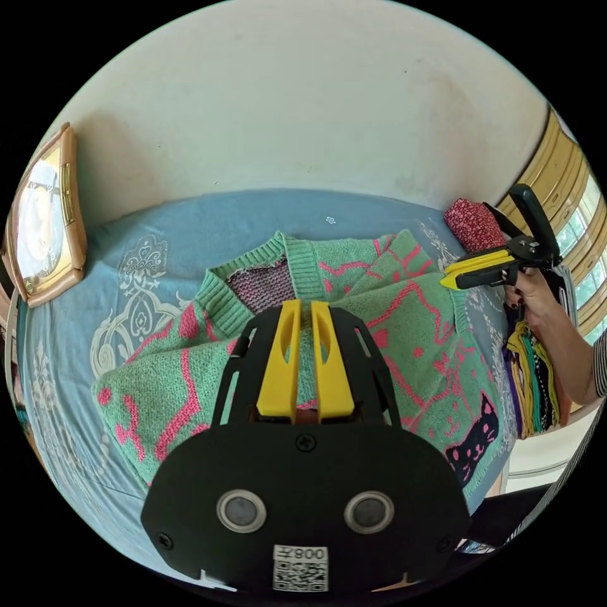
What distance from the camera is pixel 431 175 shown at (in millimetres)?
467

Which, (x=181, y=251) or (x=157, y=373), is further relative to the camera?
(x=181, y=251)

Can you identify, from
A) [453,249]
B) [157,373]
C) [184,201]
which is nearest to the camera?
[157,373]

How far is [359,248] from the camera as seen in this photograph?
30.8 centimetres

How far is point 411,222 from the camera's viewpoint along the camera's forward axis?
0.47 metres

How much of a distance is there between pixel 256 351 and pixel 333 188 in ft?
1.75

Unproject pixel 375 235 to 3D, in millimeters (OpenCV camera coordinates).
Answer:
(165, -172, 376)

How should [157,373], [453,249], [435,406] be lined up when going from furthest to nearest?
[453,249]
[435,406]
[157,373]

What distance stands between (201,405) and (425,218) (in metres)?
0.82

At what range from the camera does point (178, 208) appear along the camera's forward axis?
30.1 centimetres

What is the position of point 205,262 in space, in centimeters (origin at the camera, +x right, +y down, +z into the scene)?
(-16.2, -7.5, 25.6)

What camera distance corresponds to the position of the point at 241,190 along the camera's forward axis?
1.185ft

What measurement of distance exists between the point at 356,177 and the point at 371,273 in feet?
1.23

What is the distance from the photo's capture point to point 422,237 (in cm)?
45.2

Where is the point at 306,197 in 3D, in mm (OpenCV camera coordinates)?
(2, -274, 387)

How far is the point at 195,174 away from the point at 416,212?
72.6 cm

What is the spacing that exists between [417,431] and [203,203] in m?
0.59

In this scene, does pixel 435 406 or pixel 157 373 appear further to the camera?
pixel 435 406

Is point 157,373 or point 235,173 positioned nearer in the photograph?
point 157,373

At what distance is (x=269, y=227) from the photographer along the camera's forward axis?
1.031 feet

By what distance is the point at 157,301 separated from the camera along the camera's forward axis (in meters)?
0.21

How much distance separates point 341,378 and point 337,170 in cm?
53.3

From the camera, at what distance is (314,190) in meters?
0.41
